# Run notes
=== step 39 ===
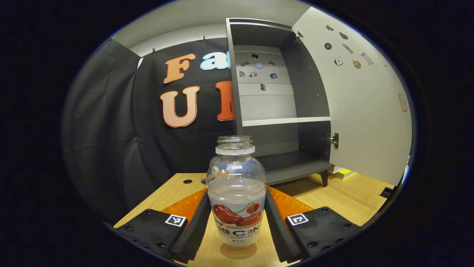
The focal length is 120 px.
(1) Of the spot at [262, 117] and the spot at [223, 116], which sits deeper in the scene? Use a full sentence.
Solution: Measured from the camera, the farther of the spot at [262, 117] and the spot at [223, 116] is the spot at [223, 116].
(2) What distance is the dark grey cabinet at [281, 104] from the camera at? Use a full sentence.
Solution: The dark grey cabinet at [281, 104] is at a depth of 61.2 centimeters.
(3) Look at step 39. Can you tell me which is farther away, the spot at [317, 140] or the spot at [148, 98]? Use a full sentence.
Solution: Of the two, the spot at [317, 140] and the spot at [148, 98], the farther is the spot at [148, 98].
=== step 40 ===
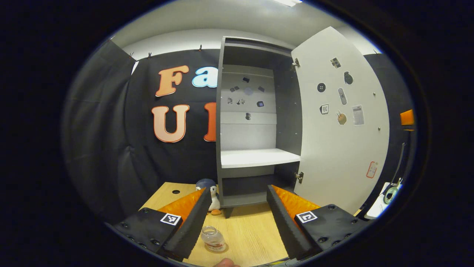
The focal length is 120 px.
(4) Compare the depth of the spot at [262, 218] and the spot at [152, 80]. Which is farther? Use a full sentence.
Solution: Of the spot at [262, 218] and the spot at [152, 80], the camera is farther from the spot at [152, 80].
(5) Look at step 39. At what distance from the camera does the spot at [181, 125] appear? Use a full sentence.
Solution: The camera is separated from the spot at [181, 125] by 74.4 centimeters.
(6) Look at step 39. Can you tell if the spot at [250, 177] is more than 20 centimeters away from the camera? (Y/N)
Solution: N.
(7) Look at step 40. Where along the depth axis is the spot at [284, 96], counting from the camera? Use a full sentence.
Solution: The z-distance from the camera to the spot at [284, 96] is 60.2 centimeters.
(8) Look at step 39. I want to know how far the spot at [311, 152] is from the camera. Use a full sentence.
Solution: The estimated depth of the spot at [311, 152] from the camera is 50.2 centimeters.
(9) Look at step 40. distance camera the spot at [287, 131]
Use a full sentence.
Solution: The camera's distance to the spot at [287, 131] comes out to 59.7 centimeters.
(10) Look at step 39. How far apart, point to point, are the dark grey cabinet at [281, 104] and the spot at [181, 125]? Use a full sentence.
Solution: Between the dark grey cabinet at [281, 104] and the spot at [181, 125], the distance is 65.0 centimeters.
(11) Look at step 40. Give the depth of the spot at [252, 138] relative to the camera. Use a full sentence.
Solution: The spot at [252, 138] sits 70.8 centimeters from the camera.
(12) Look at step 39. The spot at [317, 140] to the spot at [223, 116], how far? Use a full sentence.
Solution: The segment joining the spot at [317, 140] and the spot at [223, 116] has a length of 56.0 centimeters.
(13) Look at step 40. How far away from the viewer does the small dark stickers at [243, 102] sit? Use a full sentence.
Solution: The small dark stickers at [243, 102] appear at a camera distance of 69.2 centimeters.
